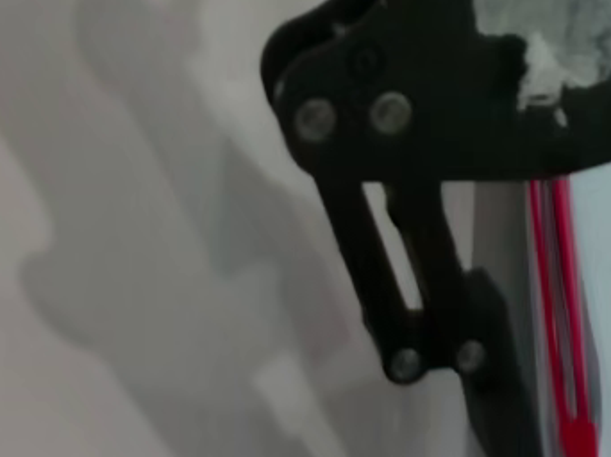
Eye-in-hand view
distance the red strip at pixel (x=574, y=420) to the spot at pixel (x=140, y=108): 5 inches
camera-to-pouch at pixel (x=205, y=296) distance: pouch not found
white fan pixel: no white fan in this image
